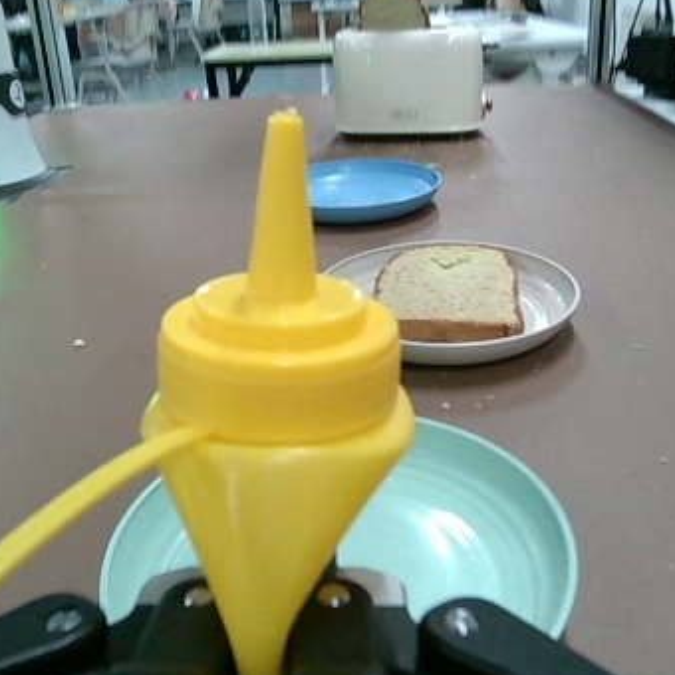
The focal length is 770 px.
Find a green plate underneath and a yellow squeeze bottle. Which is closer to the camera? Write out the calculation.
Green plate underneath: at (461, 521), depth ≈ 36.3 cm
Yellow squeeze bottle: at (280, 358), depth ≈ 10.4 cm
Depths: 10.4 < 36.3
Closer to the camera: yellow squeeze bottle
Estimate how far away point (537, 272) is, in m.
0.62
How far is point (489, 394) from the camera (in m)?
0.48
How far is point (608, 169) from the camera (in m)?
0.97
